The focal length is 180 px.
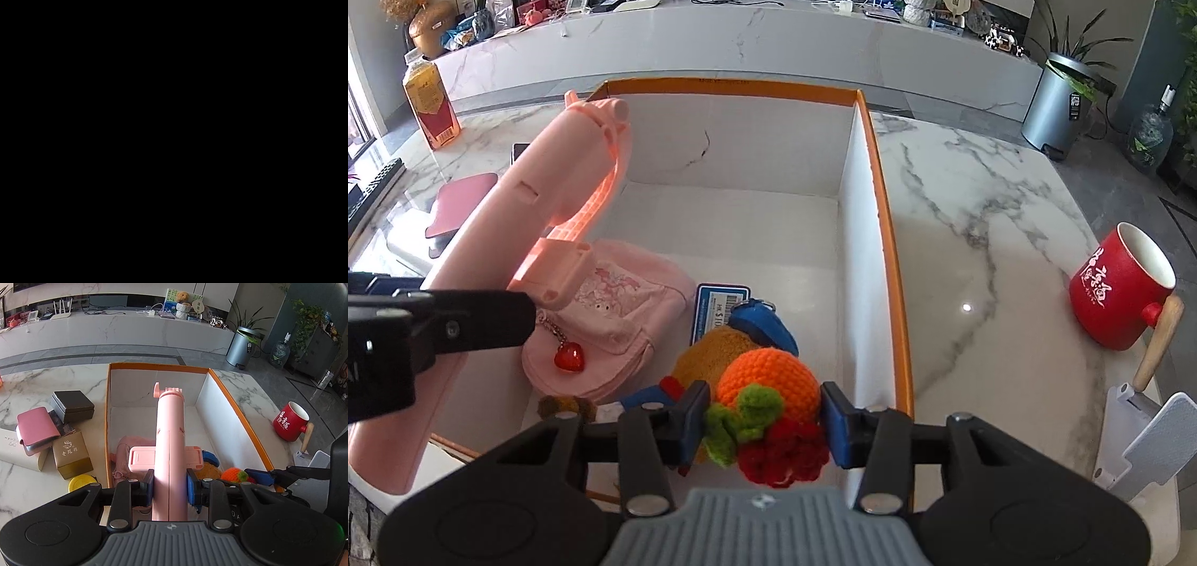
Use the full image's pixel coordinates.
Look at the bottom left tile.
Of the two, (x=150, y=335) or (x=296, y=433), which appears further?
(x=150, y=335)

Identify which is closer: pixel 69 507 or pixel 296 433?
pixel 69 507

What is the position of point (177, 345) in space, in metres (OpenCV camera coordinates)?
(0.032, -0.787, 1.643)

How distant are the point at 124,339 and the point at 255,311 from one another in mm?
1553

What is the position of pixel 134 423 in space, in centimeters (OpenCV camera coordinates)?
(-8.2, -0.3, 35.8)

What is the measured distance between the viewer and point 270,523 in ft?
0.18

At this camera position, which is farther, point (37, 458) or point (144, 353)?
point (144, 353)

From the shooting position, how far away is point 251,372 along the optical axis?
1722 mm

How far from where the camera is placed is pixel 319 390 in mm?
2313

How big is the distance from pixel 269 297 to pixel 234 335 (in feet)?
2.90

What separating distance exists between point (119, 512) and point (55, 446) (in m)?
0.24

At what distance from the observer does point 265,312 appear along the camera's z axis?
5.557 feet

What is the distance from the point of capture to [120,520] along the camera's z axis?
2.37 inches

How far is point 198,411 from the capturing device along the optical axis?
0.42m

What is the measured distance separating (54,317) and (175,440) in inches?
69.60

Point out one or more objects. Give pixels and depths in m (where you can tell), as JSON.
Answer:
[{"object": "dark grey box", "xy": [74, 406], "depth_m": 0.292}, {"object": "smooth pink plastic selfie stick", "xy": [171, 426], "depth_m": 0.145}, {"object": "white case", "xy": [12, 449]}, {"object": "pink wallet", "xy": [37, 426], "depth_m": 0.244}, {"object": "gold box", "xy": [71, 454], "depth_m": 0.234}, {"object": "yellow disc", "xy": [82, 481]}]

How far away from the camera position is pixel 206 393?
0.38 m

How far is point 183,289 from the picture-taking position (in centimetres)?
138.9
